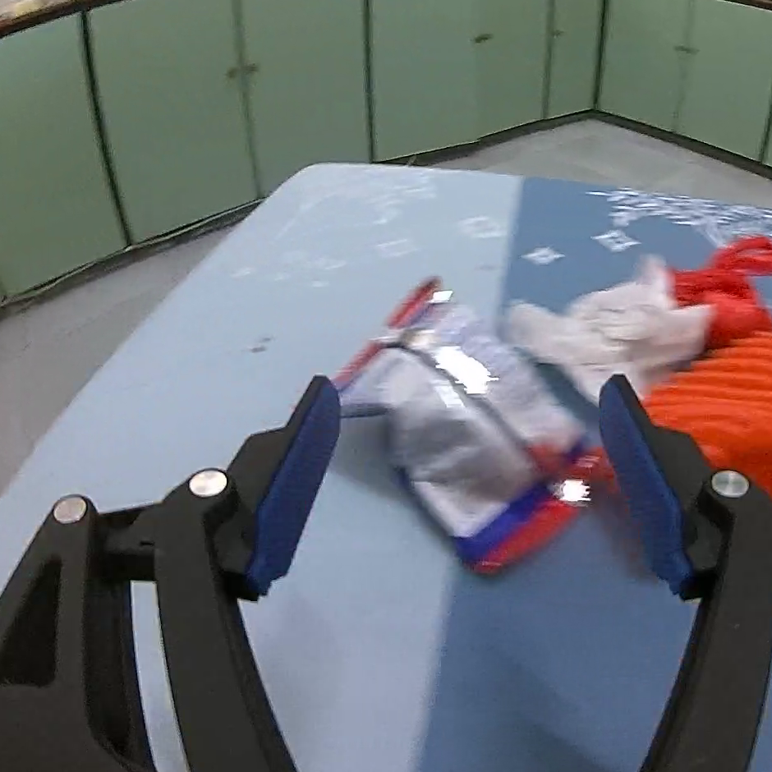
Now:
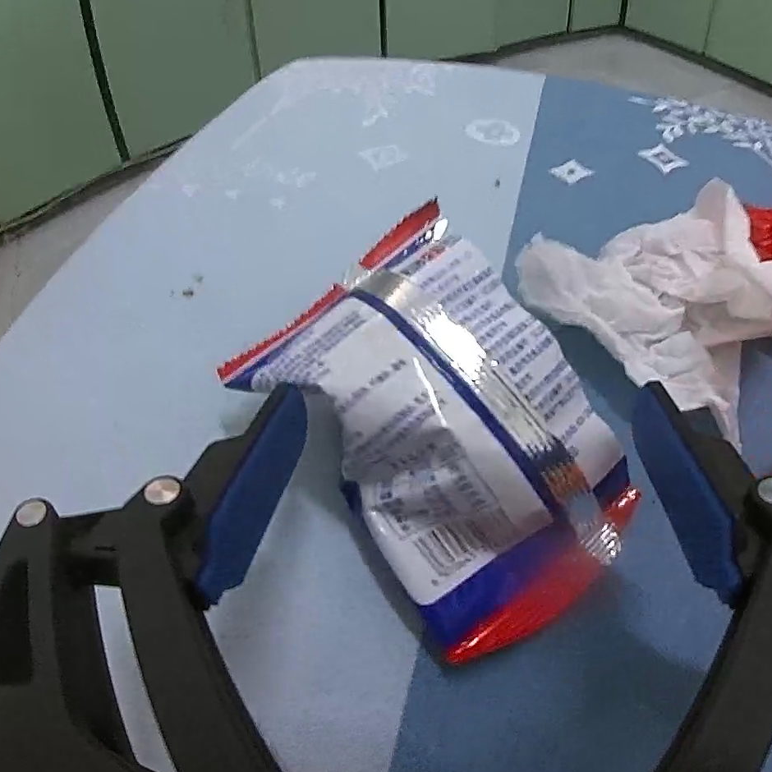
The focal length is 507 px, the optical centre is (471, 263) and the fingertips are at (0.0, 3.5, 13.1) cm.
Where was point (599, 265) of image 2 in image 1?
[564, 320]
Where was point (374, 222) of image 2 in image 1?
[393, 294]
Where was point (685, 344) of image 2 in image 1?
[625, 368]
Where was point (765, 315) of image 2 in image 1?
[678, 347]
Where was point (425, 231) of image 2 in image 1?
[433, 299]
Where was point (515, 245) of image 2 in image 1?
[500, 309]
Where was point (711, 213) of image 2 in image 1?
[644, 279]
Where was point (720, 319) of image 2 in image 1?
[650, 351]
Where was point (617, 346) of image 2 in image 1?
[578, 372]
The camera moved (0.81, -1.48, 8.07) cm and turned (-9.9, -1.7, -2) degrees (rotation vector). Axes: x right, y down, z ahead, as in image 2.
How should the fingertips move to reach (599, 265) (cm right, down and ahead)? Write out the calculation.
Same point in image 1: (564, 320)
Lens distortion: small
With the camera's turn undone = (564, 320) rotated by (9.9, 1.7, 2) degrees = (579, 236)
Disparity in y = 236 − 265 = -29 px
Pixels from centre = 236 − 263 = -27 px
Depth = (focal length × move down − pixels from centre × move ahead) ÷ disparity = (507 × (-1.48) − (-27) × 8.07) ÷ (-29) = (-750.36 − (-217.89)) ÷ (-29) = -532.47 ÷ (-29) = 18.4 cm
Right of the camera = (x − centre x) × depth ÷ focal length = (599 − 471) × 18.4 ÷ 507 = 4.6 cm
Down from the camera = (y − centre y) × depth ÷ focal length = (265 − 263) × 18.4 ÷ 507 = 0.1 cm
From the fingertips = (right, down, depth) − fingertips = (4.6, 0.1, 18.4) − (0.0, 3.5, 13.1) = (4.6, -3.4, 5.3) cm
Would closing now pinch that exact spot? no
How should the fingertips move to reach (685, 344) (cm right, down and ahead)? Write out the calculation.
Same point in image 1: (625, 368)
Lens distortion: large, but it has little effect on this depth
With the camera's turn undone = (625, 368) rotated by (9.9, 1.7, 2) degrees = (636, 285)
Disparity in y = 285 − 344 = -59 px
Pixels from centre = 285 − 263 = 22 px
Depth = (focal length × move down − pixels from centre × move ahead) ÷ disparity = (507 × (-1.48) − 22 × 8.07) ÷ (-59) = (-750.36 − 177.54) ÷ (-59) = -927.9 ÷ (-59) = 15.7 cm
Right of the camera ≈ 7.1 cm
Down from the camera ≈ 2.7 cm
From the fingertips = (right, down, depth) − fingertips = (7.1, 2.7, 15.7) − (0.0, 3.5, 13.1) = (7.1, -0.8, 2.6) cm
Would closing now pinch that exact spot? no
